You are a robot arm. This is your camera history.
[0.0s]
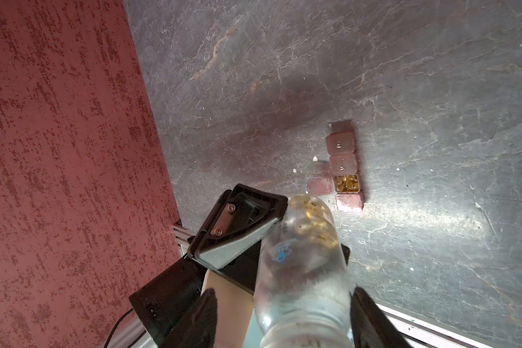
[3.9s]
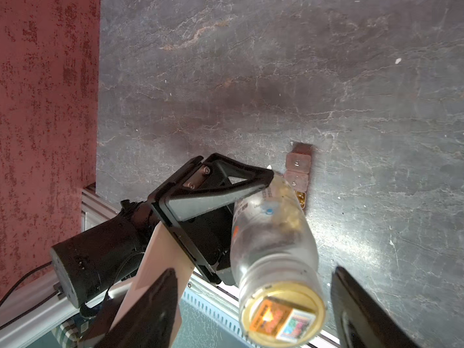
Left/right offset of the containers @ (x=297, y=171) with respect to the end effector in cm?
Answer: 7.9 cm to the right
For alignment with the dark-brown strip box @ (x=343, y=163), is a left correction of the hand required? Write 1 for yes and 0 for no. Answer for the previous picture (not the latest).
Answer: 0
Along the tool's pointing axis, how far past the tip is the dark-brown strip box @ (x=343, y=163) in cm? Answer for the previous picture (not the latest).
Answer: 23.5 cm
